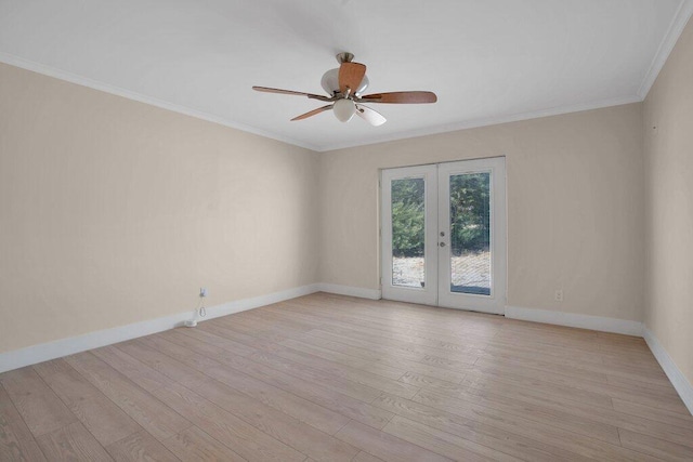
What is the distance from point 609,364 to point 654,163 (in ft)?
6.11

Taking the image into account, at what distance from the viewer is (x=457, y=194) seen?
14.9 feet

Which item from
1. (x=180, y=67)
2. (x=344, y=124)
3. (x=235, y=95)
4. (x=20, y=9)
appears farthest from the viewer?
(x=344, y=124)

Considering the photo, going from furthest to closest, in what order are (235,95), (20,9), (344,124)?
1. (344,124)
2. (235,95)
3. (20,9)

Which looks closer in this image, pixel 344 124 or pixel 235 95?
pixel 235 95

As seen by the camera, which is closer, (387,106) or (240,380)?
(240,380)

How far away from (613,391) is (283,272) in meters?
4.10

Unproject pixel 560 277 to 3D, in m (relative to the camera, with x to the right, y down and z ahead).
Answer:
(2.49, 0.54, 3.83)

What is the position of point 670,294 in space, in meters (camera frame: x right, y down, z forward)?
(2.51, 0.49, 2.54)

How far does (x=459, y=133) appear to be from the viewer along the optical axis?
14.6 ft

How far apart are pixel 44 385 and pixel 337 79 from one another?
3173 mm

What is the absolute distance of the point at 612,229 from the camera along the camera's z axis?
3.56 m

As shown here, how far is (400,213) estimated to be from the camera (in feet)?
16.7

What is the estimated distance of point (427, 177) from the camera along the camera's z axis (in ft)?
15.7

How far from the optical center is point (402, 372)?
8.64ft

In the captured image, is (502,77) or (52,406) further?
(502,77)

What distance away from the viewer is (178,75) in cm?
300

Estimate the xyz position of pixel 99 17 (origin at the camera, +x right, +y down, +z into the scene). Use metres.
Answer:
(-1.63, -1.41, 2.17)

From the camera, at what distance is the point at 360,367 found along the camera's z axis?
2740 millimetres

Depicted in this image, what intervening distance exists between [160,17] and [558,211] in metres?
4.23

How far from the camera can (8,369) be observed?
2643 millimetres

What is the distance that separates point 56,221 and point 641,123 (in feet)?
18.9

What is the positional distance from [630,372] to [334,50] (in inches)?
136
